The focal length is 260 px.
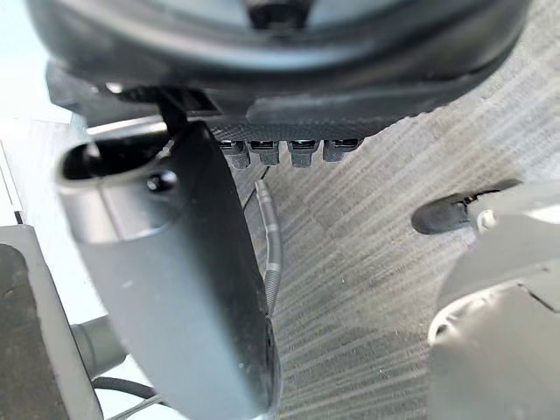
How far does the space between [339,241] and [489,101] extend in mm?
418

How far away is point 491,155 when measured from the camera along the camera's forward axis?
0.490 metres

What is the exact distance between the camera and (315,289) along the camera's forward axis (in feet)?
2.480

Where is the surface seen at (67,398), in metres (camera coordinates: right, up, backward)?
(-0.209, -0.178, -0.251)

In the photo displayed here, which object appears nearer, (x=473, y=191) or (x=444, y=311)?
(x=444, y=311)

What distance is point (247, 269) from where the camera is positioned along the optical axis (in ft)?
0.222

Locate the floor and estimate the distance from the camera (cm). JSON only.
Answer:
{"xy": [368, 262], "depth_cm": 65.3}

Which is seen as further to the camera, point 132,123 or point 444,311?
point 444,311

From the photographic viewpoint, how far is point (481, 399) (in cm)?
13.6

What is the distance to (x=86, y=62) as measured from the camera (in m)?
0.047

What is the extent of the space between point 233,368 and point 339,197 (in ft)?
2.089

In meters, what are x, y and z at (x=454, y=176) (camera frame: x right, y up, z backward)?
(0.339, 0.076, -0.527)

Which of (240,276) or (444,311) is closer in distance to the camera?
(240,276)

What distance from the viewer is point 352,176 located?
0.648 meters

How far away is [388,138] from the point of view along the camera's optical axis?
589 millimetres

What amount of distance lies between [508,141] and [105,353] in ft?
2.363

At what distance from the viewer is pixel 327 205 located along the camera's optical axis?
0.698m

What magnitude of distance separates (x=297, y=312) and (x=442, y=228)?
0.469m
